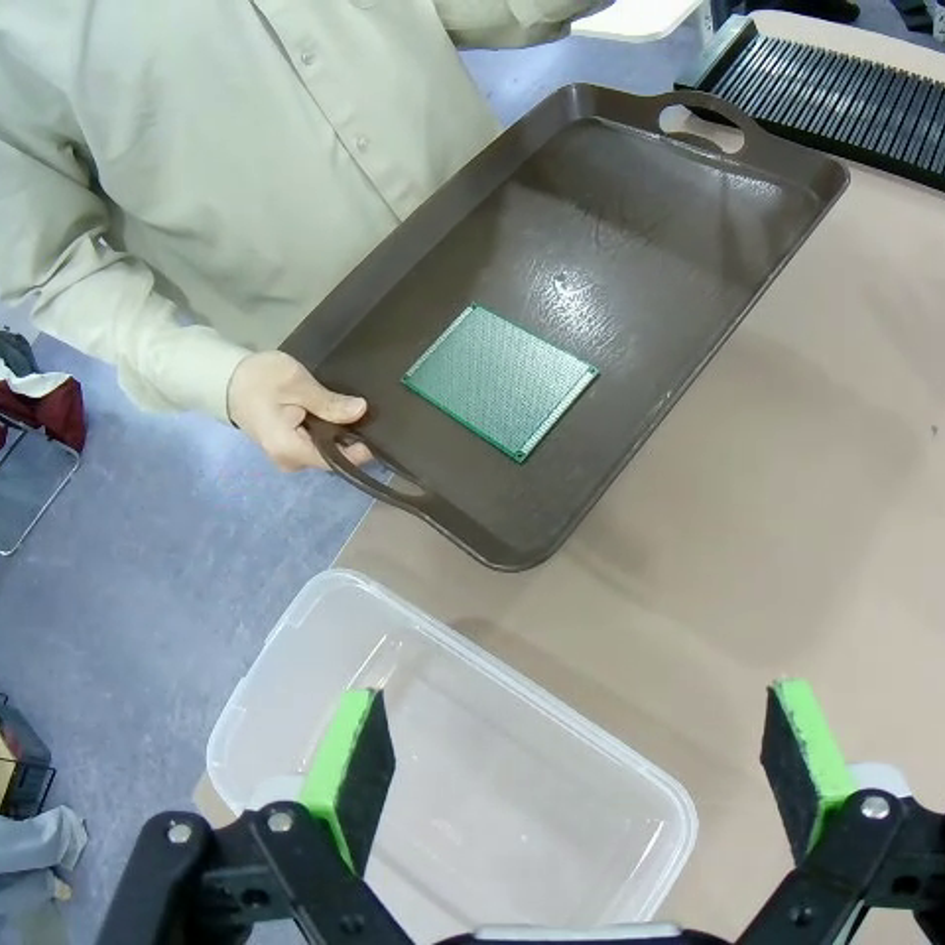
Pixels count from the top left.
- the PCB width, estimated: 7.8 cm
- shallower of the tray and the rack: the tray
